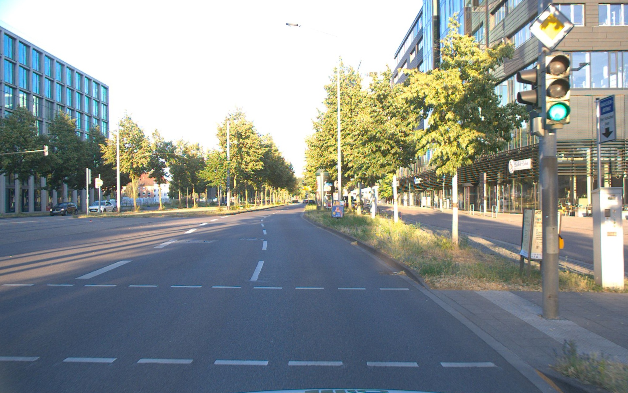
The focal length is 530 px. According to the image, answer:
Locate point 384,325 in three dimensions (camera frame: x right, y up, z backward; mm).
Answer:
(780, -1514, -6338)

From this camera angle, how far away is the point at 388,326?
6.29 m

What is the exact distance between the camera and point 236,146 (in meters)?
57.0

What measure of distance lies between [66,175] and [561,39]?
6885cm

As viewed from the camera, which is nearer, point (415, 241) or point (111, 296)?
point (111, 296)

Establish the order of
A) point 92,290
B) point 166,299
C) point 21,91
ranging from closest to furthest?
point 166,299
point 92,290
point 21,91

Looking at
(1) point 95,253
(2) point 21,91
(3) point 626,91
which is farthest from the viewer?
(2) point 21,91

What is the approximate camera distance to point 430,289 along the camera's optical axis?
8.81 meters

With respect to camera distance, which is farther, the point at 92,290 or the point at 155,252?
the point at 155,252

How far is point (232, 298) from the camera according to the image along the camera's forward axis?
314 inches

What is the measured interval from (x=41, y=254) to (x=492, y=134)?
11.5 meters

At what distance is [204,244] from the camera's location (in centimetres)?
1709

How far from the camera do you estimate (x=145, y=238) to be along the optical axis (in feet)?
61.7

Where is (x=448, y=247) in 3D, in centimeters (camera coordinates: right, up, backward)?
(315, -126, -1287)

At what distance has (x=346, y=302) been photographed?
7645 millimetres

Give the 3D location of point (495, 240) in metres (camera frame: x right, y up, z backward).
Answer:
(6.51, -1.67, -19.48)

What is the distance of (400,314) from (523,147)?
123 feet

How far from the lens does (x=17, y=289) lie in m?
8.54

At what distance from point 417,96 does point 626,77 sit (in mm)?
41498

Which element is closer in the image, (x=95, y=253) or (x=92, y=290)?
(x=92, y=290)

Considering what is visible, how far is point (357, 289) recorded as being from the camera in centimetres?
876

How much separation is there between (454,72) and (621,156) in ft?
99.6

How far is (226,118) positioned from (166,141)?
1387 cm
